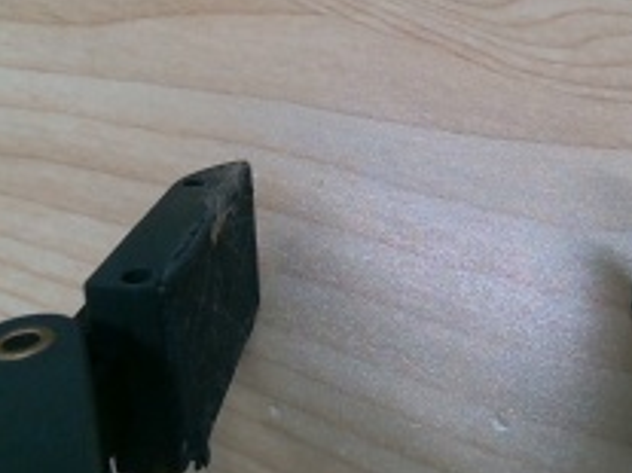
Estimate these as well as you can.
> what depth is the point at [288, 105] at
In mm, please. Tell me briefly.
The point at [288, 105] lies at roughly 125 millimeters from the camera.
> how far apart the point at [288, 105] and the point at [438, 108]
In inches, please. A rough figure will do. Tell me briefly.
The real-world distance between the point at [288, 105] and the point at [438, 108] is approximately 1 inch.
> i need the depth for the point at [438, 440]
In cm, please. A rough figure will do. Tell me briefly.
The depth of the point at [438, 440] is 10 centimeters.
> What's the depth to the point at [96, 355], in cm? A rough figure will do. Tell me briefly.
In camera coordinates, the point at [96, 355] has a depth of 7 centimeters.
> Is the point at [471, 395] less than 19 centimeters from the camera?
yes
